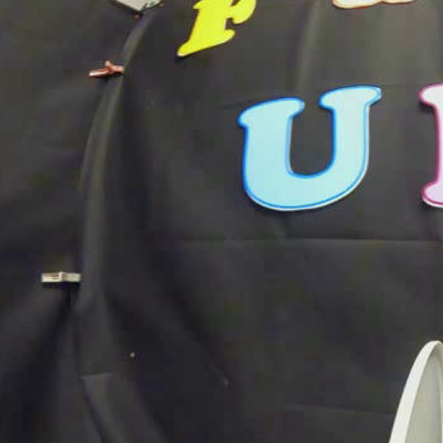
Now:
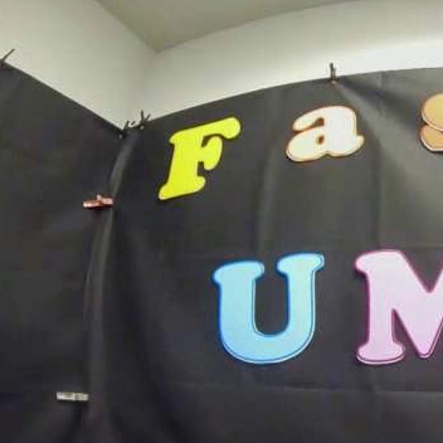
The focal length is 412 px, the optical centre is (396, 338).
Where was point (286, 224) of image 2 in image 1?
[332, 65]
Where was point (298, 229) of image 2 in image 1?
[348, 68]
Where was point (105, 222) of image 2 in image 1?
[112, 88]
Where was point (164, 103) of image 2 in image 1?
out of view
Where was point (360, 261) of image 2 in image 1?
[427, 93]
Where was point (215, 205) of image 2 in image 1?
[245, 56]
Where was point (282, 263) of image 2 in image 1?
[327, 98]
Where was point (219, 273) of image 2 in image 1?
[247, 115]
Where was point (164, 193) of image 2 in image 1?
[184, 49]
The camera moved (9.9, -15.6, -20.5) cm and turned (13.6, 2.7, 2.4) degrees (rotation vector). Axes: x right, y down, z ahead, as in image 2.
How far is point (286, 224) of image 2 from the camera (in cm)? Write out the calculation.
Match in image 1: (332, 65)
Lens distortion: too large to triangulate
Depth by eye ≈ 104.6 cm
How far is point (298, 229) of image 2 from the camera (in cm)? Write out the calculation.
Match in image 1: (348, 68)
Lens distortion: too large to triangulate
Depth by eye ≈ 103.8 cm
